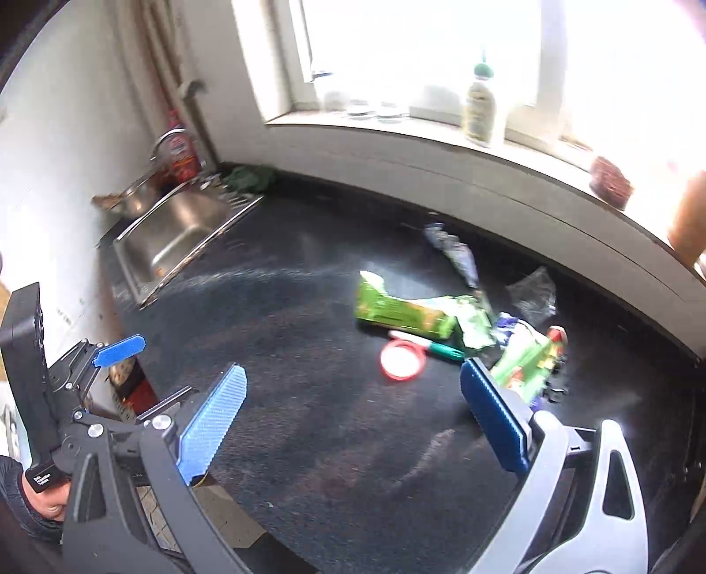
Operator: how far away is the spot at 222,197 from the spot at 468,458
(Unit: centimeters) A rough figure will do. Say it as you would aloud.
Robot: Seventy-nine centimetres
Operator: how far away is the grey wrapper near 457,251 from the steel sink near 177,233
(Unit: centimeters) A rough figure will do. Say it as you would aloud.
Robot: Ninety-five centimetres
Operator: how far away is the torn green wrapper near 402,311 from the red lid near 403,358
(Unit: centimeters) A rough figure will do. Say it as you would aloud.
Robot: Six centimetres
Operator: how far away is the bottle near 479,110 from the spot at 486,89
(Unit: centimeters) A rough figure will do. Say it as you would aloud.
Robot: Three centimetres
Operator: how far away is the spot at 153,390 from the spot at 366,118
(Unit: centimeters) A rough figure will do. Say it as you would aloud.
Robot: Sixty centimetres
Operator: how far away is the spot at 439,206 from the spot at 422,217
(Unit: centimeters) A rough figure will do. Say it as you would aloud.
Robot: Four centimetres
Operator: Looking at this photo, what's the depth of the spot at 468,458? (Unit: centimeters) A rough figure will do. Say it as you would aloud.
Robot: Twenty-four centimetres
